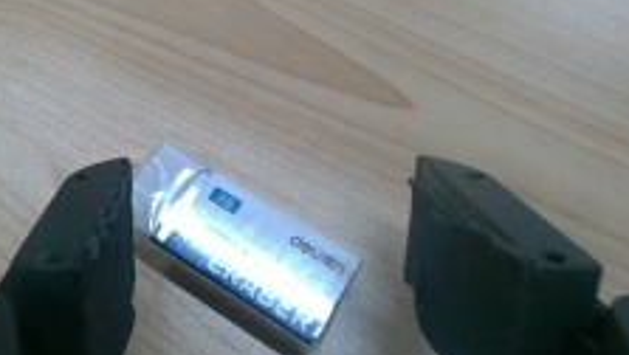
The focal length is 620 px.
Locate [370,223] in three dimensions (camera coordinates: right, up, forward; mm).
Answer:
(10, -9, 123)

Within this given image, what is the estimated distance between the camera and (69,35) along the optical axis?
13.4 cm

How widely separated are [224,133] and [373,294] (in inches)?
1.73

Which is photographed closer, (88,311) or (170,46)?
(88,311)

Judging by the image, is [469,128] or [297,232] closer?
[297,232]

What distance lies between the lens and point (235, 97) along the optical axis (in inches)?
5.18

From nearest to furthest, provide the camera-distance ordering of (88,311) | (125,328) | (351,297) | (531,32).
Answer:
(88,311) < (125,328) < (351,297) < (531,32)

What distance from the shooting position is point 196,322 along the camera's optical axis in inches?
4.38

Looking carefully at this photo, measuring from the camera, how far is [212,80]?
0.435 ft

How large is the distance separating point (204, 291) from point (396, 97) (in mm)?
58

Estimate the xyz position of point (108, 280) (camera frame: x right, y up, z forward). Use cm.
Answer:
(-2.7, -1.3, 7.6)

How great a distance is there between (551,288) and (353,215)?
5.5cm

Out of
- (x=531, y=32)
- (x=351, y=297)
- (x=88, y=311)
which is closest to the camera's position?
(x=88, y=311)

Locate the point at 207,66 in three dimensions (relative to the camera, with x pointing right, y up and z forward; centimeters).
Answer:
(-2.4, 2.5, 13.4)

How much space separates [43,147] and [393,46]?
79 millimetres

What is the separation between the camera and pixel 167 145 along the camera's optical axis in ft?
0.374

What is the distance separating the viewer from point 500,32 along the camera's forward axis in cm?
14.4

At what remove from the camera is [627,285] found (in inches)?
4.84

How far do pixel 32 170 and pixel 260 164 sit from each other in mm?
47

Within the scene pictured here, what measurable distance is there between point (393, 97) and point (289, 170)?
0.094 feet

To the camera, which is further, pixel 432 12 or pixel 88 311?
pixel 432 12

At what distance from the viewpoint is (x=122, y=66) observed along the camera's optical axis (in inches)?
5.19

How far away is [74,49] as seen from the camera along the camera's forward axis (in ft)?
0.435
